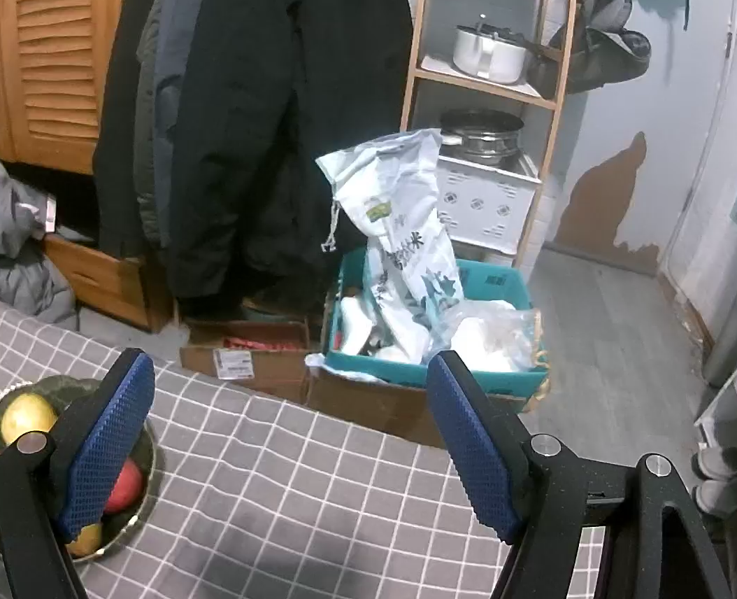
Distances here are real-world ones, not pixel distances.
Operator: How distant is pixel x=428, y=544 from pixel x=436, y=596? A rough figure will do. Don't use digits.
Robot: Six centimetres
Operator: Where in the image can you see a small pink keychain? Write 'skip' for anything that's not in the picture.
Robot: skip
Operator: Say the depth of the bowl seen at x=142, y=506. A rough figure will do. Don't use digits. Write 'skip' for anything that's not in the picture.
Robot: Thirty-two centimetres
